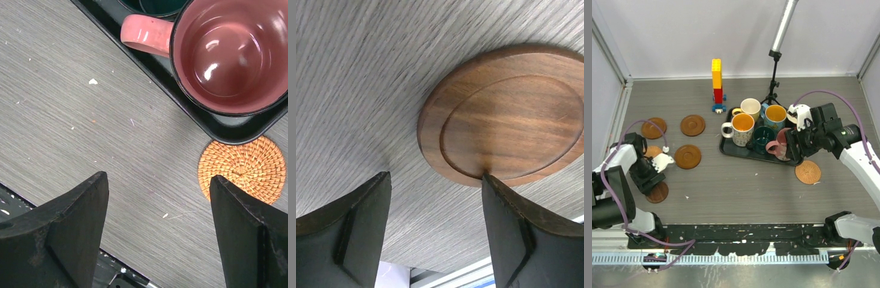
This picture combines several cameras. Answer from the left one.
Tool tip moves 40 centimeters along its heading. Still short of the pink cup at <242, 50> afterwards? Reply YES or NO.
NO
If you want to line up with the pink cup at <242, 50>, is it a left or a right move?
right
